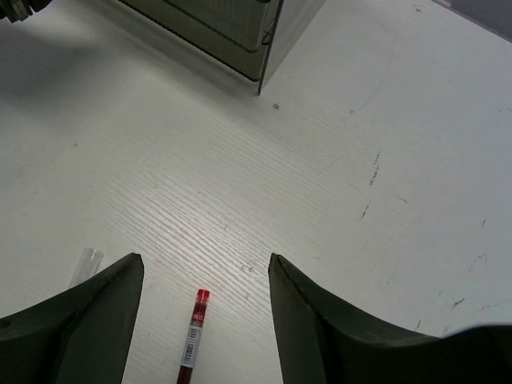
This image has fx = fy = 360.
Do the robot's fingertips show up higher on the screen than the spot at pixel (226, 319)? Yes
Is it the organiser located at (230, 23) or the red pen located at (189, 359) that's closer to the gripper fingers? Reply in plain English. Nearer: the red pen
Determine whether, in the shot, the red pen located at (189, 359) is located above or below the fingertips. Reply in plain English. The red pen located at (189, 359) appears below the fingertips in the shot.
